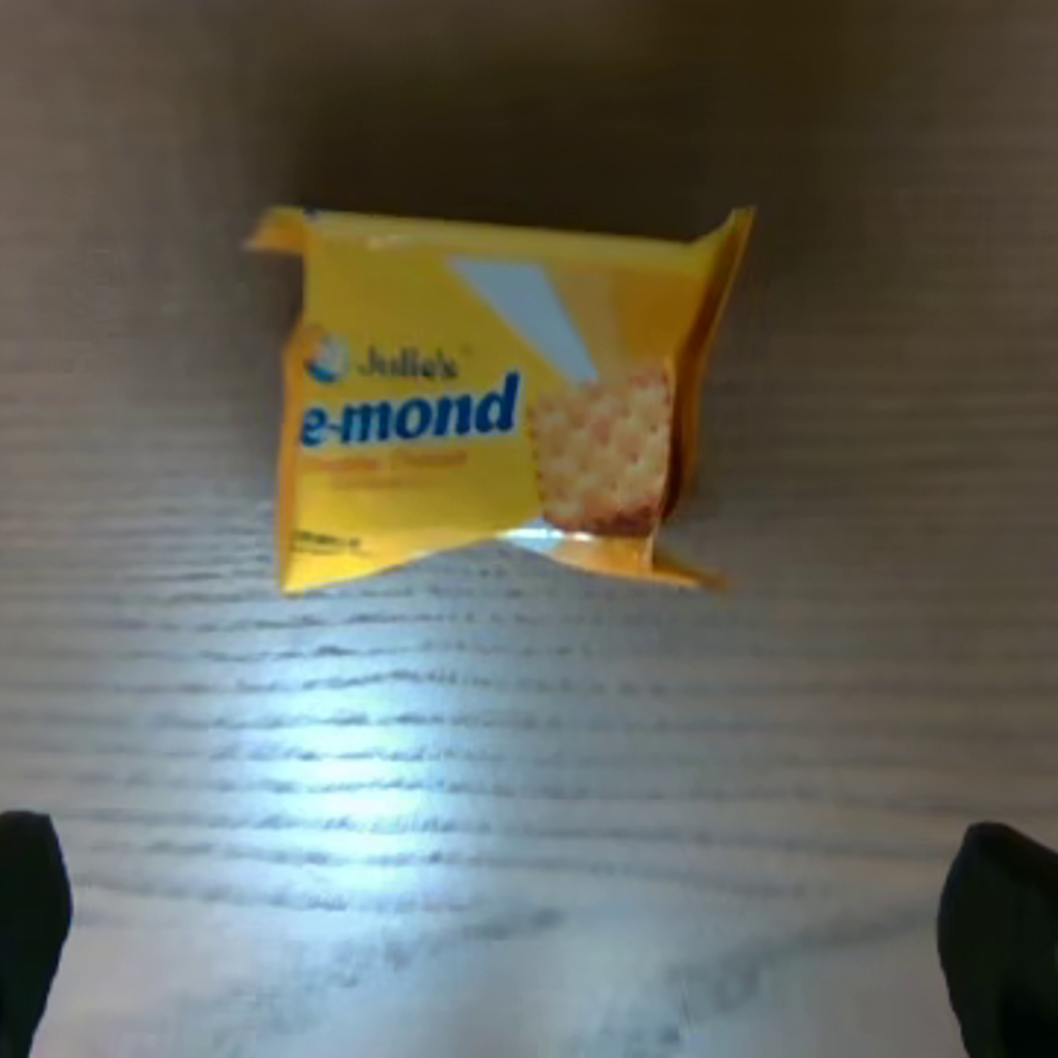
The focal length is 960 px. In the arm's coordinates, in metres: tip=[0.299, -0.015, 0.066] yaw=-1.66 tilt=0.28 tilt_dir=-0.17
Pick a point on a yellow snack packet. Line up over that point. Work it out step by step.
Yellow snack packet: at (495, 357)
Spot straight below the gripper: (483, 643)
Gap right in the picture ≈ 0.002 m
Gap up in the picture ≈ 0.050 m
Picture right, in the arm's axes = (cos(yaw), sin(yaw)) = (cos(-1.66), sin(-1.66)) = (-0.089, -0.996)
Picture up, in the arm's axes = (-sin(yaw), cos(yaw)) = (0.996, -0.089)
Move = gap right × picture right + gap up × picture up = 0.002 × (-0.089, -0.996) + 0.050 × (0.996, -0.089) = (0.050, -0.006) m
Goal = tip + move = (0.299, -0.015) + (0.050, -0.006) = (0.349, -0.021) m
Distance to move = √(0.050² + (-0.006)²) = 0.050 m
Lined up before the move (within 0.02 m)? 0.050 ≥ 0.02, so no
